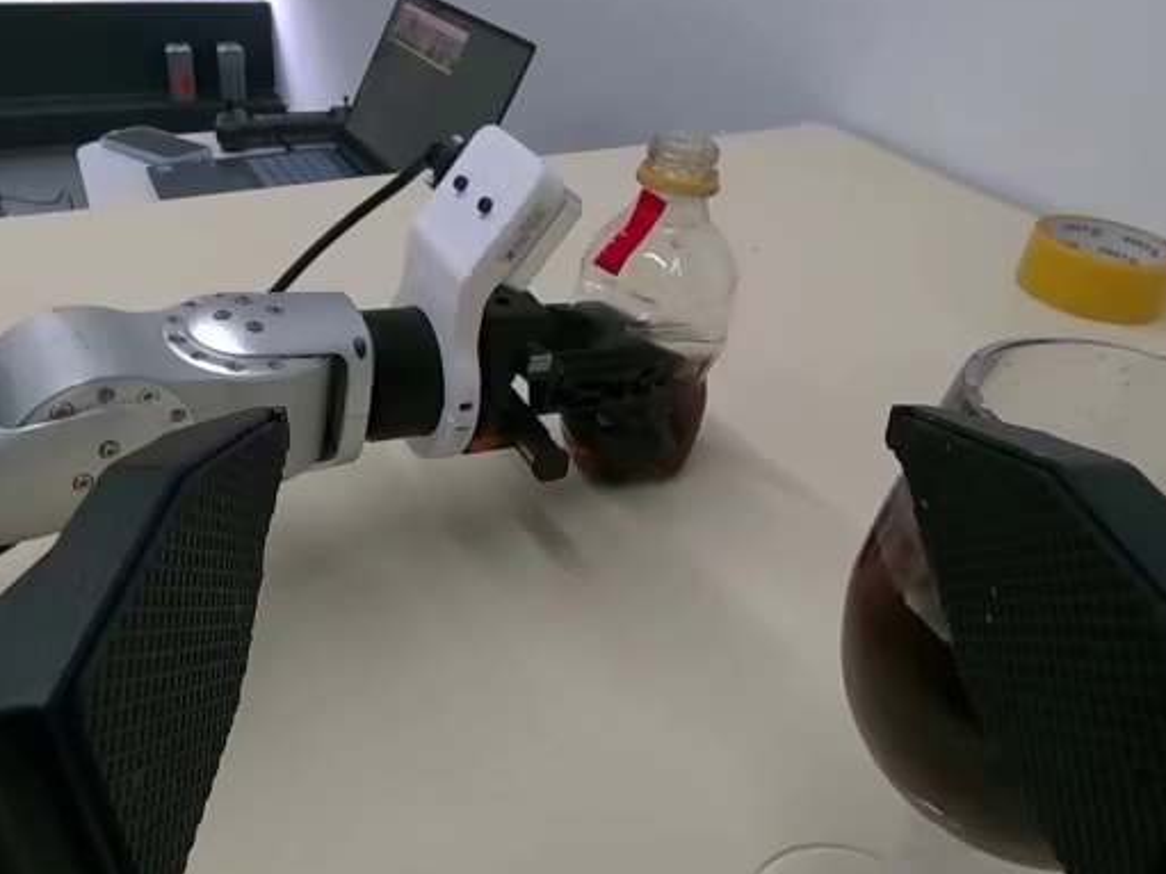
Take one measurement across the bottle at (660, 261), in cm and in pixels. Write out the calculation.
Actual size ~ 15.6 cm
Edge pixels: (620, 482), (684, 136)
Size in pixels = sqrt((684 - 620)**2 + (482 - 136)**2) = 352 px
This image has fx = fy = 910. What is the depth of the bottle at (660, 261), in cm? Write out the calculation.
Distance = focal length * actual size / size in pixels = 910 * 15.6 / 352 = 40.3 cm
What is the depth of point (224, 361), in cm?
29.1
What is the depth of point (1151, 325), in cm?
58.6
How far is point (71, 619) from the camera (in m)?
0.062
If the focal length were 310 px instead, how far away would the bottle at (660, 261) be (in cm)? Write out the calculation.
Distance = focal length * actual size / size in pixels = 310 * 15.6 / 352 = 13.7 cm
